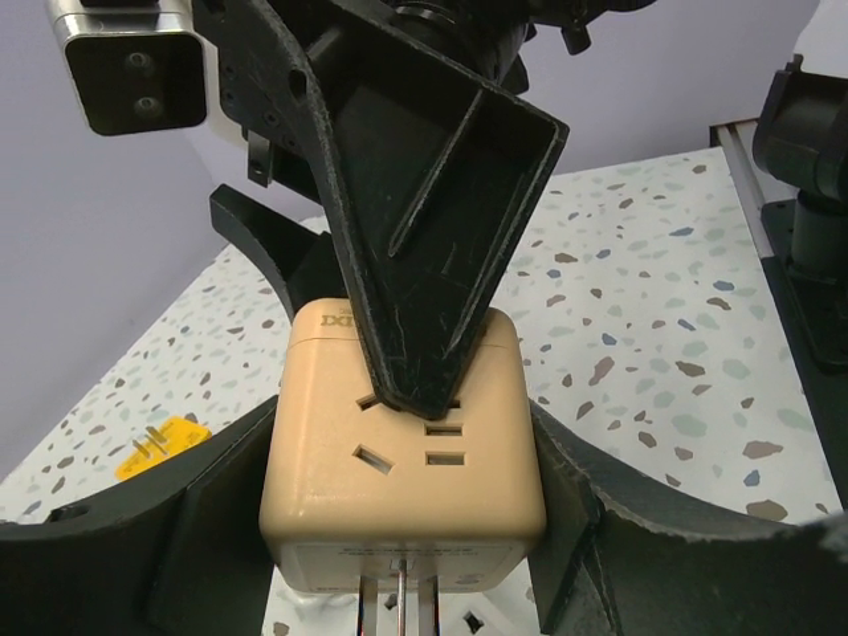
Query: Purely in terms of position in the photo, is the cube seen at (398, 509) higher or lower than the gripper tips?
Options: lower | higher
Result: lower
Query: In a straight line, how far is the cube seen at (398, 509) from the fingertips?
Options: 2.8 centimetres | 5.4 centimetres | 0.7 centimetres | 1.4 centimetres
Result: 5.4 centimetres
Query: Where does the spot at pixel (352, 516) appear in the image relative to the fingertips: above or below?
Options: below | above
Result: below
